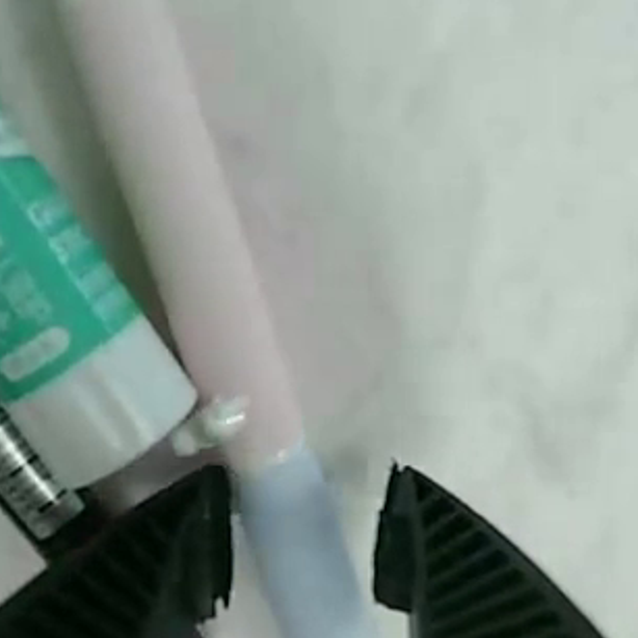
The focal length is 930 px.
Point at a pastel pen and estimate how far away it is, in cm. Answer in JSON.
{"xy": [117, 23], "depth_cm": 11.4}
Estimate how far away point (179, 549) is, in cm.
11.2
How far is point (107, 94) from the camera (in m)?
0.117
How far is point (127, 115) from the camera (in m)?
0.117
